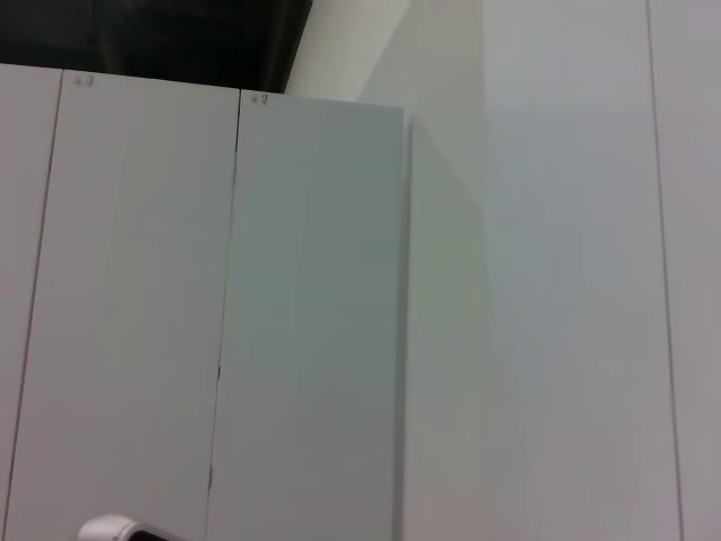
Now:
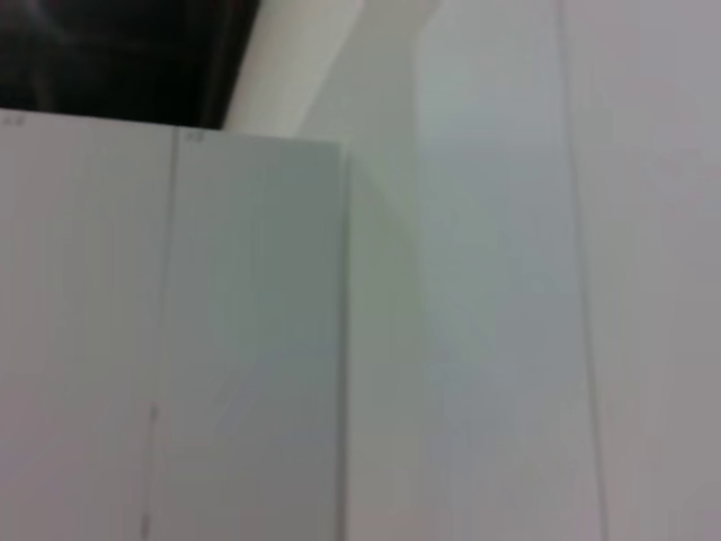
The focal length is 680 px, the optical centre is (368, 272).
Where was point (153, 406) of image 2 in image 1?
[216, 364]
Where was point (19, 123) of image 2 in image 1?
[90, 83]
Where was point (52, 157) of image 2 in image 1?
[121, 118]
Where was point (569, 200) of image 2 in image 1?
[654, 162]
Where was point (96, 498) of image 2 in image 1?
[160, 451]
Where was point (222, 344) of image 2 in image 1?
[283, 306]
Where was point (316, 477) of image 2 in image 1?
[372, 441]
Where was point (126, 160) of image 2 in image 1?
[192, 122]
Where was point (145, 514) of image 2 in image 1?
[207, 468]
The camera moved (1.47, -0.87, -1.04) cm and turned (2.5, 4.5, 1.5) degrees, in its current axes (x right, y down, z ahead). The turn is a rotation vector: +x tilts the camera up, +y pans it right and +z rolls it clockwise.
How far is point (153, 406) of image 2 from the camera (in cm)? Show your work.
Match in image 1: (216, 364)
Lens distortion: small
Corrected for the turn = (216, 364) rotated by (-2.5, -4.5, -1.5) degrees = (160, 401)
Disparity in x = 160 - 153 = 7 px, too small to triangulate
Depth by eye: about 126.4 cm
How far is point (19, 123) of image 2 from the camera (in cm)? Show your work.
Match in image 1: (90, 83)
Lens distortion: small
Corrected for the turn = (90, 83) rotated by (-2.5, -4.5, -1.5) degrees = (24, 117)
Disparity in y = 117 - 123 = -6 px, too small to triangulate
Depth by eye: about 132.1 cm
